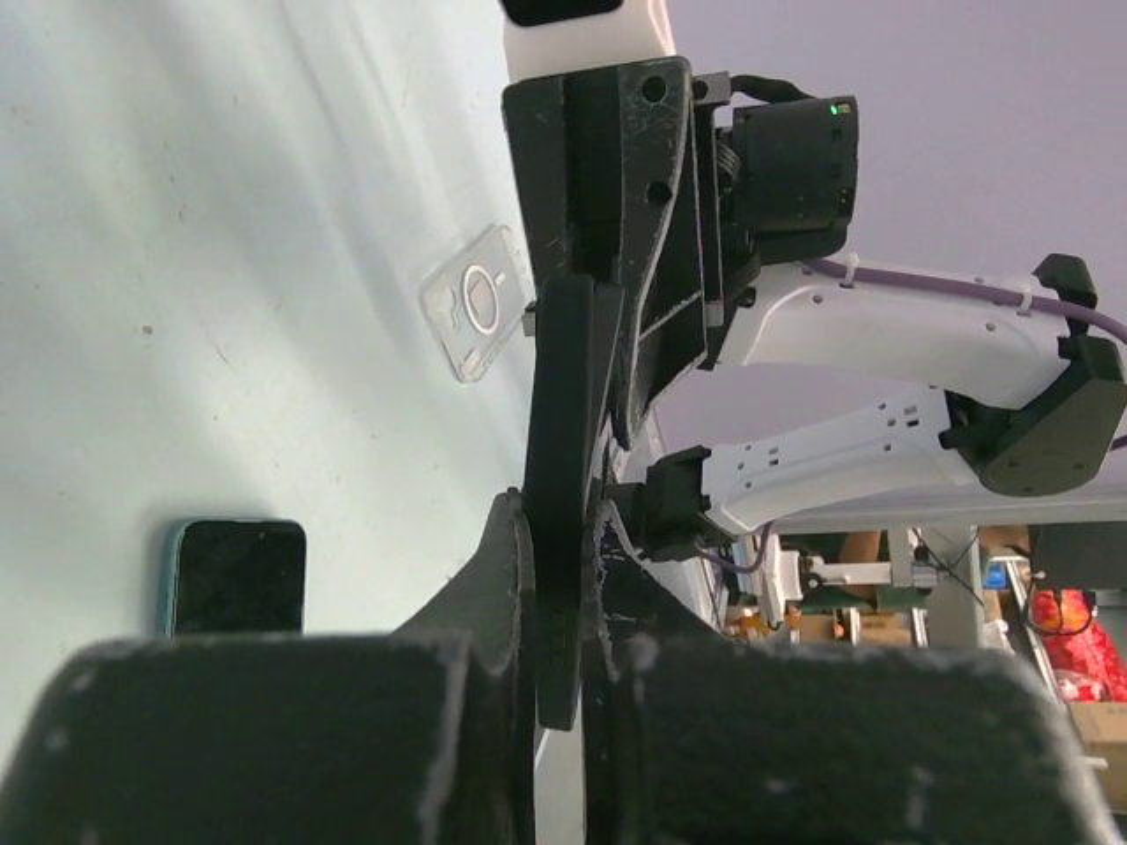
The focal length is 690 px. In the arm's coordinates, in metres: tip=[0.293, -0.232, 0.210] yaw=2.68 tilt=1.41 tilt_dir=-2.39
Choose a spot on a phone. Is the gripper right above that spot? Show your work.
Phone: pixel (233, 571)
Going straight down, the gripper lands at: (23, 556)
Error right in the picture ≈ 0.080 m
Error up in the picture ≈ 0.001 m
Picture right, in the arm's axes = (cos(yaw), sin(yaw)) = (cos(2.68), sin(2.68)) = (-0.895, 0.445)
Picture up, in the arm's axes = (-sin(yaw), cos(yaw)) = (-0.445, -0.895)
Move = error right * picture right + error up * picture up = 0.080 * (-0.895, 0.445) + 0.001 * (-0.445, -0.895) = (-0.072, 0.035) m
New position = tip + move = (0.293, -0.232) + (-0.072, 0.035) = (0.221, -0.197) m
Distance to move = sqrt((-0.072)^2 + 0.035^2) = 0.080 m
Lined up (within 0.02 m)? 0.080 >= 0.02, so no
